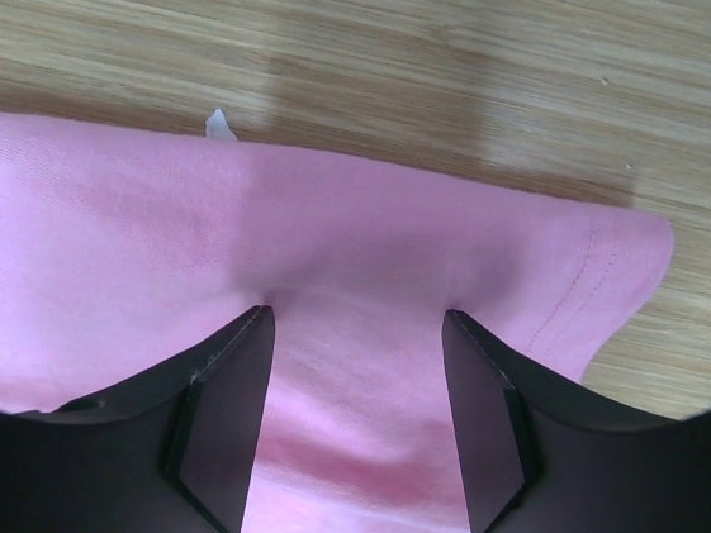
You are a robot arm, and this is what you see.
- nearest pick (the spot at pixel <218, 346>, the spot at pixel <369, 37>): the spot at pixel <218, 346>
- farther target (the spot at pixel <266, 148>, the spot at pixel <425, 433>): the spot at pixel <425, 433>
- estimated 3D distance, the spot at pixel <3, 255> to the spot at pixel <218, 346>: 4 in
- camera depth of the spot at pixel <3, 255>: 6 in
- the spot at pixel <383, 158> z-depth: 6 in
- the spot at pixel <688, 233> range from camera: 6 in
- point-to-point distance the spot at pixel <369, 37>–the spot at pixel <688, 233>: 5 in
